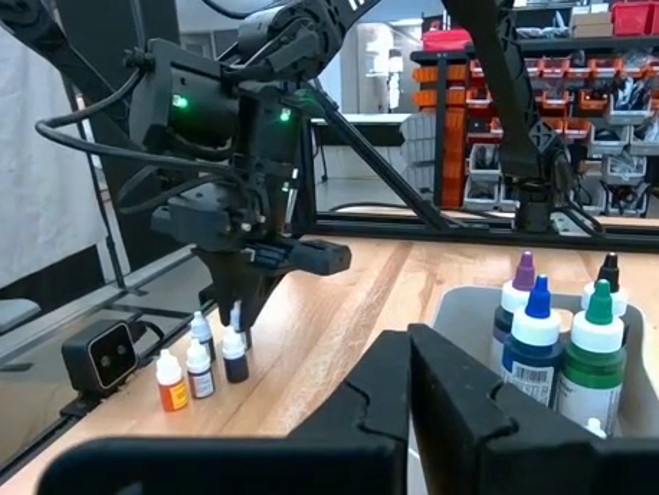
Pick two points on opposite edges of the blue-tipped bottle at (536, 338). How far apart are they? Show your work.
Real size ≈ 3.1 cm
Edges: (511, 334), (561, 343)
Apparent size = √((561 − 511)² + (343 − 334)²) = 51 px
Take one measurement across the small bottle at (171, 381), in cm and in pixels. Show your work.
Real size ≈ 4.7 cm
Edges: (165, 349), (176, 409)
Apparent size = √((176 − 165)² + (409 − 349)²) = 61 px
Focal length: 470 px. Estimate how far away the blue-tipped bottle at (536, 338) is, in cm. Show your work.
Depth = focal length × real size ÷ apparent size = 470 × 3.1 ÷ 51 = 28.6 cm
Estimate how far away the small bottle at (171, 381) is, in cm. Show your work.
Depth = focal length × real size ÷ apparent size = 470 × 4.7 ÷ 61 = 36.2 cm
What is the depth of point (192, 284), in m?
2.681
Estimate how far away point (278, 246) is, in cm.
39.2
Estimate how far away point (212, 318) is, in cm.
50.5
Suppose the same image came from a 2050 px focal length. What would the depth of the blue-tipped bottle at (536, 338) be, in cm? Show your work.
Depth = focal length × real size ÷ apparent size = 2050 × 3.1 ÷ 51 = 124.6 cm
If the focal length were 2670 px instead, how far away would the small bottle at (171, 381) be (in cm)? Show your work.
Depth = focal length × real size ÷ apparent size = 2670 × 4.7 ÷ 61 = 205.7 cm
